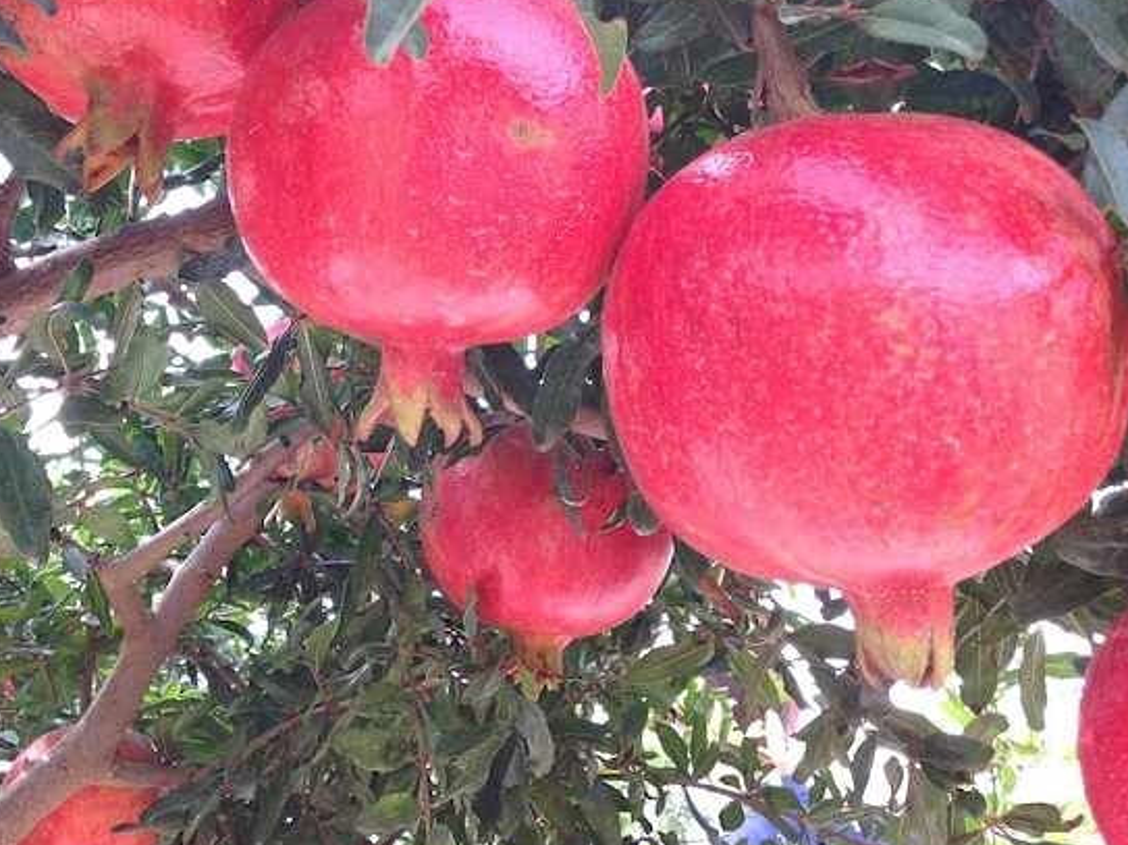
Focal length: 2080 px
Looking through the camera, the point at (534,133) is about 47.1 cm away.
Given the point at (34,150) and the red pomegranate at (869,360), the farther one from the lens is the point at (34,150).
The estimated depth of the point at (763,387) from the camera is 44.3 cm.
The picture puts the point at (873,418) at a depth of 43.3 cm.
